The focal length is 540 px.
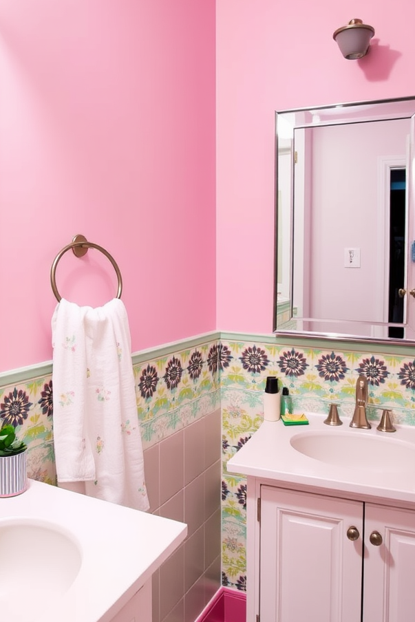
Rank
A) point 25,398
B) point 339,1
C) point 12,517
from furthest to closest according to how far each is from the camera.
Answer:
1. point 339,1
2. point 25,398
3. point 12,517

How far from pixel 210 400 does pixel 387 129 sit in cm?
111

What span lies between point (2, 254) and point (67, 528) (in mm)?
566

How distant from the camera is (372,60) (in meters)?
1.82

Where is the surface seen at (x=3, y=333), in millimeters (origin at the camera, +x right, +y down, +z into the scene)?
(-438, 48, 1142)

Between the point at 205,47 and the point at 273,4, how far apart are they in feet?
0.91

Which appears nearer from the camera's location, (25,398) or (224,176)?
(25,398)

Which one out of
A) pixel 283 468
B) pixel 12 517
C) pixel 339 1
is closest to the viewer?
pixel 12 517

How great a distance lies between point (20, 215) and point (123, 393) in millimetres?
485

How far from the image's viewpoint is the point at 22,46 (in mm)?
1162

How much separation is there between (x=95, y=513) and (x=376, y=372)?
3.83 feet

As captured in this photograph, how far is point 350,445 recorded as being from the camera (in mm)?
1844

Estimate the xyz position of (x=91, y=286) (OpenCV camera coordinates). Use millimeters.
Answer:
(-306, -64, 1409)

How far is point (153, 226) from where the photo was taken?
1678 mm

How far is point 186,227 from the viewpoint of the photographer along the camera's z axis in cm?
187

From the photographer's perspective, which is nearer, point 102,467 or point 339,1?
point 102,467

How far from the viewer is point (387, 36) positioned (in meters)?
1.80

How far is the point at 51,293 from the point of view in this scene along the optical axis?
1272mm

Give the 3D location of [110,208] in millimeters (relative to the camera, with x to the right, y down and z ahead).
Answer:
(-267, -280, 1472)

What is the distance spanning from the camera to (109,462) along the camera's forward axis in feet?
4.23

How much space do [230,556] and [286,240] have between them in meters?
1.24

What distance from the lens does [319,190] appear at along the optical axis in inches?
74.9

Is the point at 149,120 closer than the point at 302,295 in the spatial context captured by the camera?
Yes
